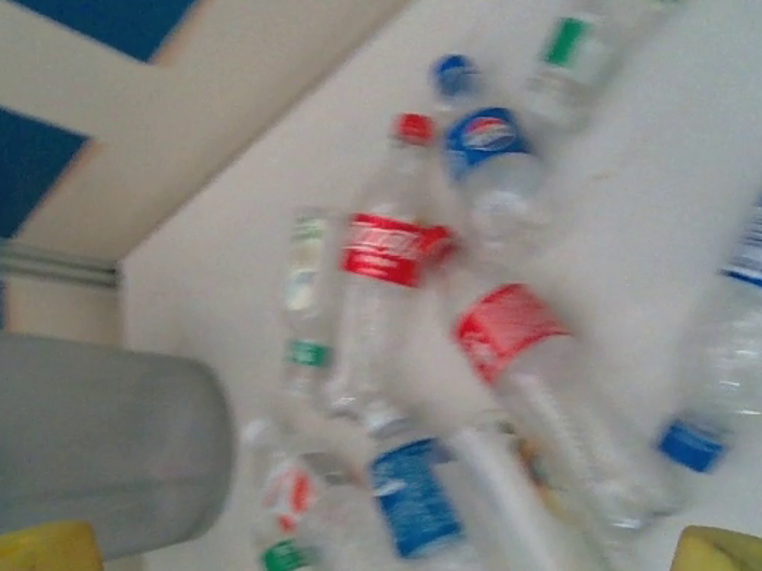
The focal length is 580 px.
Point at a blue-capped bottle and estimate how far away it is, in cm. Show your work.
Location: (494, 167)
Endpoints: (447, 167), (530, 140)
Span in the image = sqrt((530 - 447)**2 + (167 - 140)**2) = 87 px
Real span ~ 5.7 cm
Distance from the camera = focal length * real span / span in the image = 580 * 5.7 / 87 = 38.0 cm
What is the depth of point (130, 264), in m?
0.818
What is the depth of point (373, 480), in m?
0.414
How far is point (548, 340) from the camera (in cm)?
34.7
